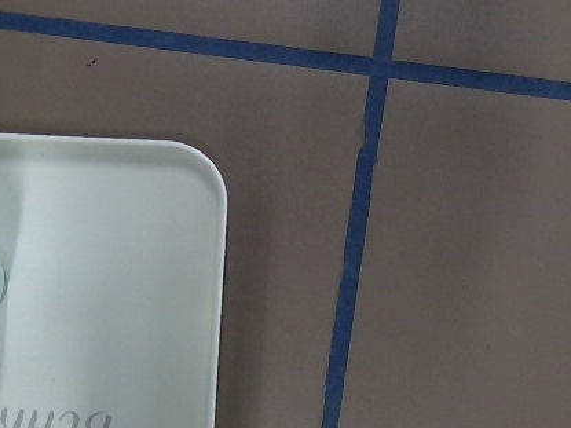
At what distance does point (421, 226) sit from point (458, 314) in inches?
2.03

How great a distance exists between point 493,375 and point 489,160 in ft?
0.38

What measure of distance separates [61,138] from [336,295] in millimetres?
170

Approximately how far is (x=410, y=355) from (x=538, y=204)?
0.11 meters

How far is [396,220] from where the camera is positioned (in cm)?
34.6

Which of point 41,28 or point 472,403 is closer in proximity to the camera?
point 472,403

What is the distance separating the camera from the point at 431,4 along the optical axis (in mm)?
355

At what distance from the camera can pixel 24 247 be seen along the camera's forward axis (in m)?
0.35

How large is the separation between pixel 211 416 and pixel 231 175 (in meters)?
0.13

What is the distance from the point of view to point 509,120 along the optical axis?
348 millimetres

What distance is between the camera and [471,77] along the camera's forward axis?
0.35 meters

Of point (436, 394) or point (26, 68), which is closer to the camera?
point (436, 394)

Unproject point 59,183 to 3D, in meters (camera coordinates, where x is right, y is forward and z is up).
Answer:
(-0.125, 0.354, 0.017)

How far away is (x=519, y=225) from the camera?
343 millimetres

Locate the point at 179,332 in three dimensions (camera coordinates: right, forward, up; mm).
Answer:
(-58, 344, -65)

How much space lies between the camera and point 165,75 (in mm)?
358

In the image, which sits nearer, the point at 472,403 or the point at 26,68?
the point at 472,403

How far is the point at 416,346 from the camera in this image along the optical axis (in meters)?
0.34

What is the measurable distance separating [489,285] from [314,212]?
10.2 centimetres

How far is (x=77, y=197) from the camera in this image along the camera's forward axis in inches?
13.89

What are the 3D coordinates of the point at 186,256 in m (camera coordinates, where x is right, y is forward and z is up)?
(-0.054, 0.347, -0.023)
